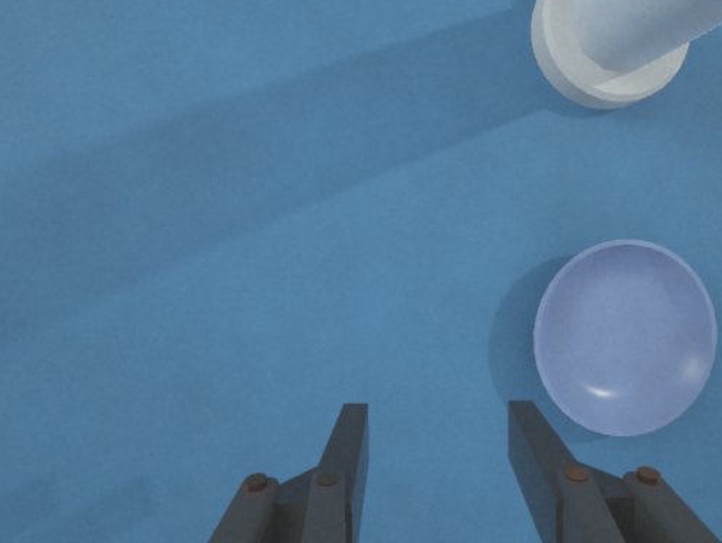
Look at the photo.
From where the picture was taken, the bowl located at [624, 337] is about 284 mm away.
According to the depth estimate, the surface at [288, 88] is 272 mm from the camera.
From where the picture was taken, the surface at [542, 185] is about 280 mm away.
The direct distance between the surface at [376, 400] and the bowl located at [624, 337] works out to 151 mm.
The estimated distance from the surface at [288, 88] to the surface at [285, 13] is 41 mm.
